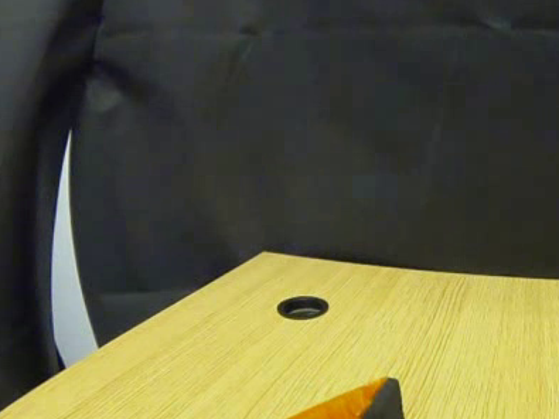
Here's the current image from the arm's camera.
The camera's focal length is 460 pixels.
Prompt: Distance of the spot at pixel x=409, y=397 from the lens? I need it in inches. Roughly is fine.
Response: 13 inches

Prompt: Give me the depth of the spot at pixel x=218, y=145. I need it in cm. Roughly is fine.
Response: 65 centimetres

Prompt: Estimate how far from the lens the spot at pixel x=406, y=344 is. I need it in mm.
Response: 399 millimetres

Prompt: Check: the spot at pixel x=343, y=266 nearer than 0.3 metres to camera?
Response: No

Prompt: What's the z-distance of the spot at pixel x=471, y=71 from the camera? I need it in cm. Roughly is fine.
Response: 45 centimetres

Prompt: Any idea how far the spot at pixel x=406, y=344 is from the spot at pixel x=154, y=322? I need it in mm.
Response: 290 millimetres

